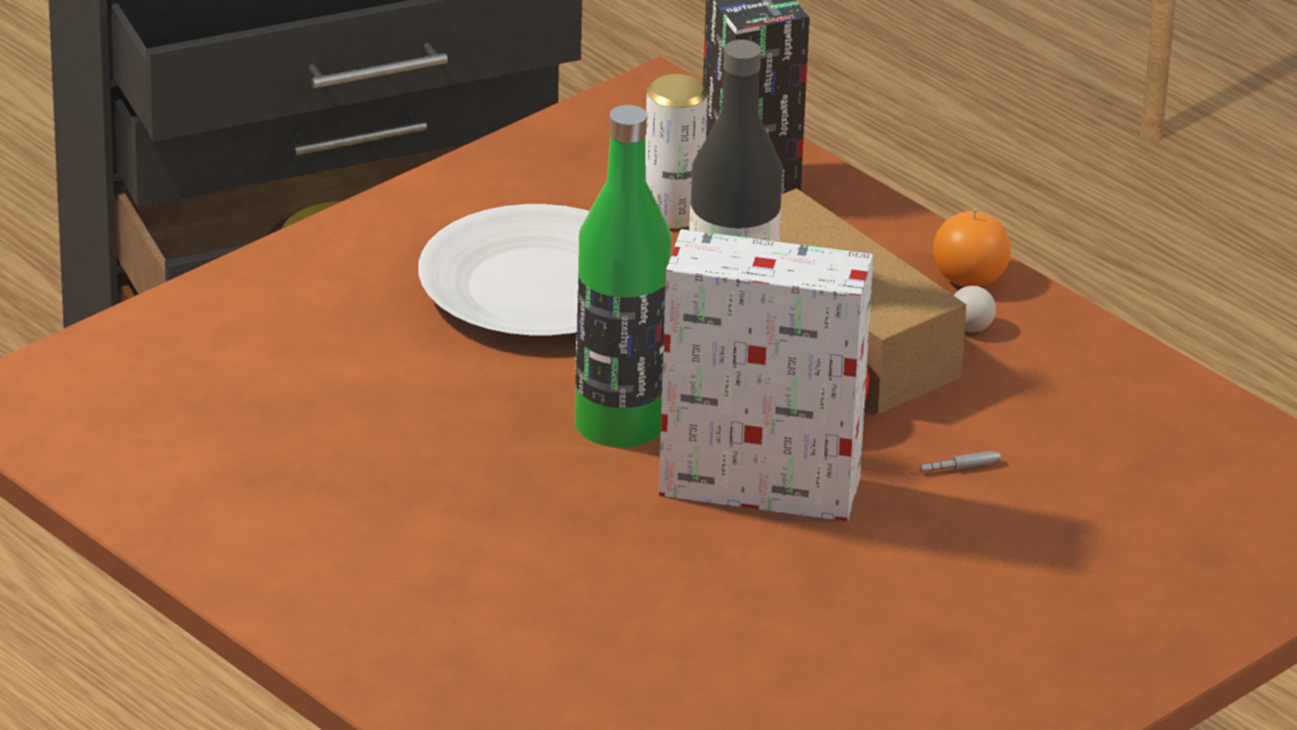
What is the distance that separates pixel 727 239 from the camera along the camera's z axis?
4122mm

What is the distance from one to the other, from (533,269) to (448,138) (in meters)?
1.160

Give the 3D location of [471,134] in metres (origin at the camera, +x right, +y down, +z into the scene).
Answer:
(-0.195, -0.253, 5.628)

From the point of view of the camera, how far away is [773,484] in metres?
4.178

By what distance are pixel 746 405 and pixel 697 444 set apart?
0.059 m

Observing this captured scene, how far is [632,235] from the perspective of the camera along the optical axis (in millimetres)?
4155

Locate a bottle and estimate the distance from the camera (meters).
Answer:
[622, 297], 4.179 meters

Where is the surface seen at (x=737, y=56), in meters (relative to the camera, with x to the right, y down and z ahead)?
(0.073, -0.253, 4.205)

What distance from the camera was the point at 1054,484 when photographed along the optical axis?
13.894 feet

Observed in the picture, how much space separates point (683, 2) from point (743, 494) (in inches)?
98.78

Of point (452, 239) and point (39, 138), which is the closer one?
point (452, 239)

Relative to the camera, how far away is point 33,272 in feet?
19.899

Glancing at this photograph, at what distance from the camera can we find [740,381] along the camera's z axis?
4.128 metres

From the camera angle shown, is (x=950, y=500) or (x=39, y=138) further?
(x=39, y=138)

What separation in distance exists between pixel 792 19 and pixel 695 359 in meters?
0.463

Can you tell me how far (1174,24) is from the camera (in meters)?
6.617

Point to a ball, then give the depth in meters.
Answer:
(976, 308), 4.394 meters

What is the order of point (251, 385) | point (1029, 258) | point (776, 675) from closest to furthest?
1. point (776, 675)
2. point (251, 385)
3. point (1029, 258)

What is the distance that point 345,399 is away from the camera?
431.0 centimetres
